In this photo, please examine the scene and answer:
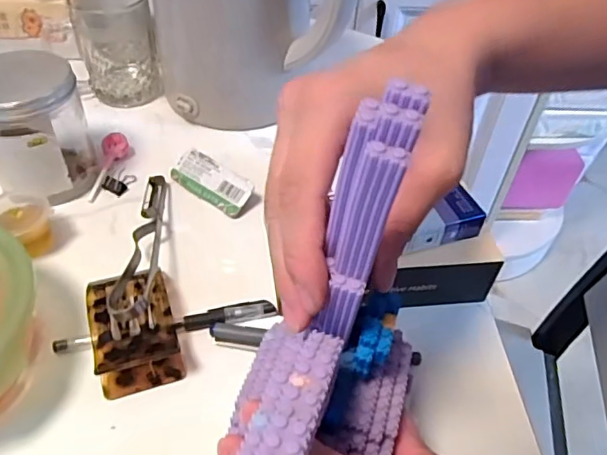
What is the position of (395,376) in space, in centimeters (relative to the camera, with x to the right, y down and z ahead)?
(4.4, 7.3, 25.4)

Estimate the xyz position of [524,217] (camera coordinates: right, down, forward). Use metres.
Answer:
(0.565, -0.026, 1.348)

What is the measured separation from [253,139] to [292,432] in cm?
37.8

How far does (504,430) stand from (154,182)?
327 millimetres

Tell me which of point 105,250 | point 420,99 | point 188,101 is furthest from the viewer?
point 188,101

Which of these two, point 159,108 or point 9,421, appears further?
point 159,108

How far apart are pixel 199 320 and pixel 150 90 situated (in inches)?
11.48

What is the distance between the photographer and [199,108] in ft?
1.64

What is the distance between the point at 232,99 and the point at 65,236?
20.5 cm

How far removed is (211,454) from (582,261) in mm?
1350

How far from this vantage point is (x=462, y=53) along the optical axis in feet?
0.74

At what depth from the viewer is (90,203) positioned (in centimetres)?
42.8

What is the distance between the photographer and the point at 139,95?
0.53 m

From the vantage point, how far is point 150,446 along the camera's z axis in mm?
300

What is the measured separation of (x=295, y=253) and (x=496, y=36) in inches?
5.26

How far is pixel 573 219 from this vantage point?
57.81 inches

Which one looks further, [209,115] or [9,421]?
[209,115]

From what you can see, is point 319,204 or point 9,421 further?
point 9,421

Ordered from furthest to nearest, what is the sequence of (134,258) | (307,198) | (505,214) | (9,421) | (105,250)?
1. (505,214)
2. (105,250)
3. (134,258)
4. (9,421)
5. (307,198)

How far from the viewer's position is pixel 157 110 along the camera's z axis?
53.0 cm

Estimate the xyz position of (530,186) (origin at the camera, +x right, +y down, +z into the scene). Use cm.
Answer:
(56.2, -10.2, 130.7)

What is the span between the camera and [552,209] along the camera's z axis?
1.36m

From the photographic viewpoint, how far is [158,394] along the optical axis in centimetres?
31.6
